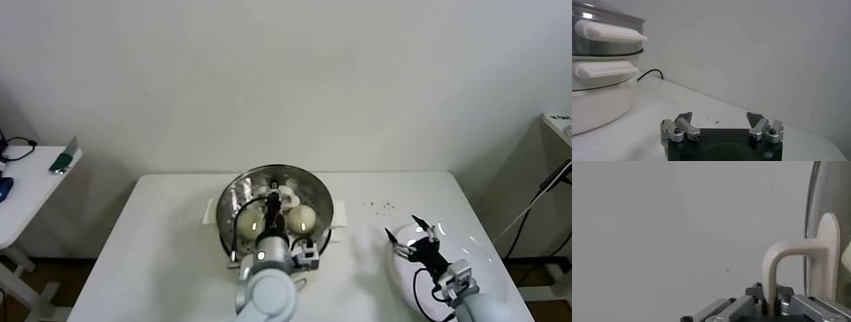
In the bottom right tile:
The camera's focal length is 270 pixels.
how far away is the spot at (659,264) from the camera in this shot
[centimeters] 52.9 centimeters
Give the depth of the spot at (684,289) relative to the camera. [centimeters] 53.2 centimeters
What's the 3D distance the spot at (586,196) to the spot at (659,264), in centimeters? 17.8 centimeters
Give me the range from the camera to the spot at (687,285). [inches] 20.9 inches
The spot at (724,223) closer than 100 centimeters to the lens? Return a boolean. True
